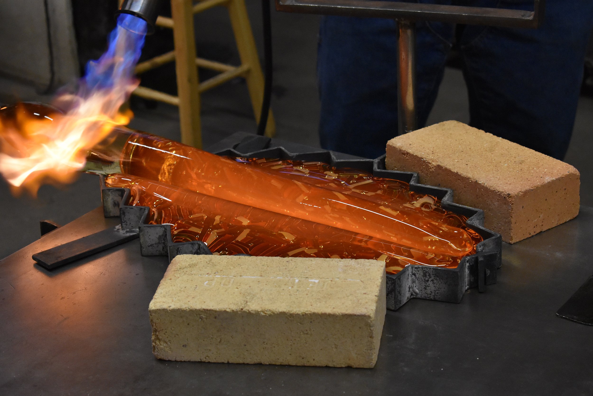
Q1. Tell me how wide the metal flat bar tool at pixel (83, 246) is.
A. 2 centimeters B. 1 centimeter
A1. A.

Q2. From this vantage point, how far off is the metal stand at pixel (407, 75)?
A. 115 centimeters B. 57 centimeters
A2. A.

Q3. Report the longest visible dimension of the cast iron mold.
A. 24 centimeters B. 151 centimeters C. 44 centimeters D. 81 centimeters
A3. C.

